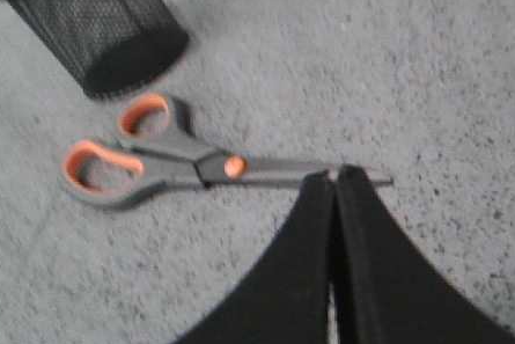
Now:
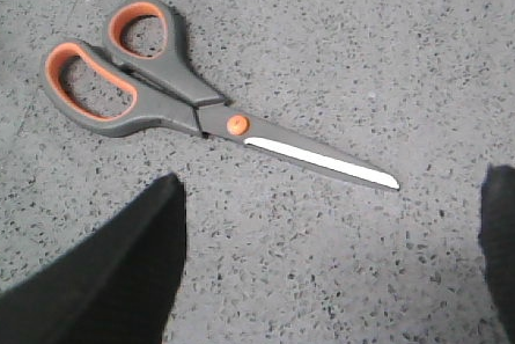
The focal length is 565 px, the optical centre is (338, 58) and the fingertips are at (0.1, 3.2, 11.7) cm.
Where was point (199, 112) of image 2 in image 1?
[200, 166]
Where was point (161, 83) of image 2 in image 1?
[164, 152]
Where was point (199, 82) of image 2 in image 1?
[199, 144]
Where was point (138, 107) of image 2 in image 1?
[144, 176]
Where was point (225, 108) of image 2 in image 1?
[223, 156]
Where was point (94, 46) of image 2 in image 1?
[106, 142]
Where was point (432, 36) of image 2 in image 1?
[405, 56]
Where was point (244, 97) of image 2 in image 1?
[242, 147]
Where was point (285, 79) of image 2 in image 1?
[277, 123]
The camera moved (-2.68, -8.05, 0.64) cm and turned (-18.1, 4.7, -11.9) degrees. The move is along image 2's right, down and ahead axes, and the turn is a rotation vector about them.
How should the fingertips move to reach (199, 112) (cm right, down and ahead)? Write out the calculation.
In image 1: (200, 166)
Lens distortion: small
With the camera's turn undone = (200, 166) rotated by (18.1, -4.7, 11.9) degrees = (149, -49)
Disparity in y = -49 − 112 = -161 px
Pixels from centre = -49 − 58 = -107 px
Depth = (focal length × move down − pixels from centre × move ahead) / disparity = (565 × (-8.05) − (-107) × 0.64) / (-161) = (-4548.25 − (-68.48)) / (-161) = -4479.77 / (-161) = 27.8 cm
Right of the camera = (x − centre x) × depth / focal length = (199 − 338) × 27.8 / 565 = -6.8 cm
Down from the camera = (y − centre y) × depth / focal length = (112 − 58) × 27.8 / 565 = 2.7 cm
Offset = (right, down, depth) − fingertips = (-6.8, 2.7, 27.8) − (0.1, 3.2, 11.7) = (-6.9, -0.5, 16.1) cm
Between the fingers? no
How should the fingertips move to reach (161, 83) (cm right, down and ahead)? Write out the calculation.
In image 1: (164, 152)
Lens distortion: small
With the camera's turn undone = (164, 152) rotated by (18.1, -4.7, 11.9) degrees = (113, -71)
Disparity in y = -71 − 83 = -154 px
Pixels from centre = -71 − 58 = -129 px
Depth = (focal length × move down − pixels from centre × move ahead) / disparity = (565 × (-8.05) − (-129) × 0.64) / (-154) = (-4548.25 − (-82.56)) / (-154) = -4465.69 / (-154) = 29.0 cm
Right of the camera = (x − centre x) × depth / focal length = (161 − 338) × 29.0 / 565 = -9.1 cm
Down from the camera = (y − centre y) × depth / focal length = (83 − 58) × 29.0 / 565 = 1.3 cm
Offset = (right, down, depth) − fingertips = (-9.1, 1.3, 29.0) − (0.1, 3.2, 11.7) = (-9.2, -1.9, 17.3) cm
Between the fingers? no
